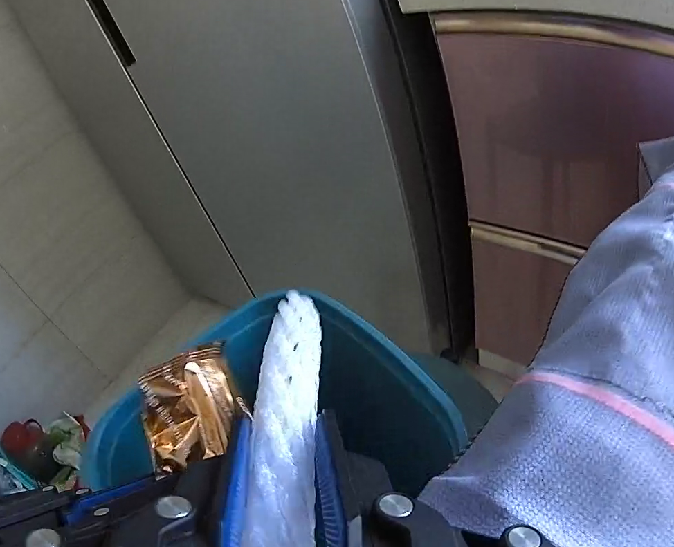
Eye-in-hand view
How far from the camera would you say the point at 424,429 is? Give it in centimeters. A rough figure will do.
21 cm
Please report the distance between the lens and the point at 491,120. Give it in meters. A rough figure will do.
0.50 m
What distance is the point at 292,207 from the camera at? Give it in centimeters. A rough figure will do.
72 cm
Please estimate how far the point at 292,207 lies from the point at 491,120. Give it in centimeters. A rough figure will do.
36 cm
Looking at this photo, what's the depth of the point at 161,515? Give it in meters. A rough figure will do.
0.07 m
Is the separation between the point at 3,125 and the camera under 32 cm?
no
